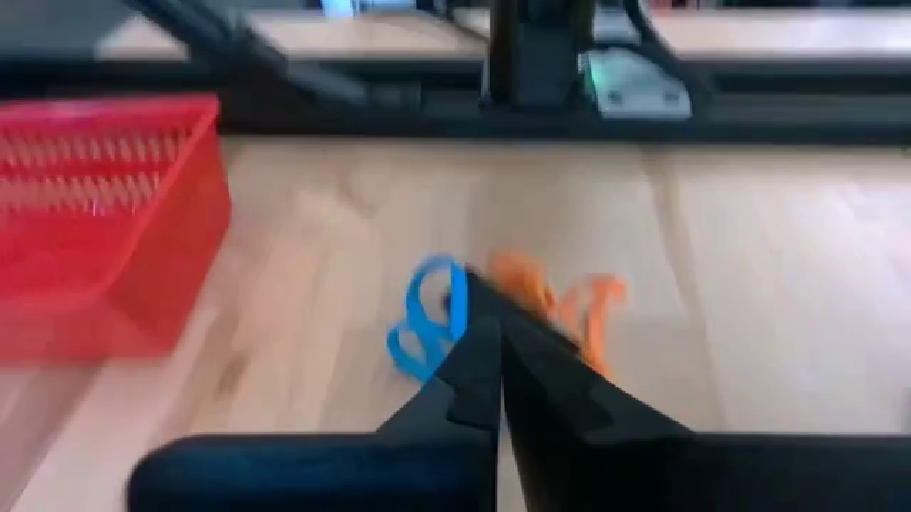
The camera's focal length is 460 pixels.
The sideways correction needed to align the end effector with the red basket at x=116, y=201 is 189 mm to the left.
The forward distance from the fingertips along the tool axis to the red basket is 136 mm.
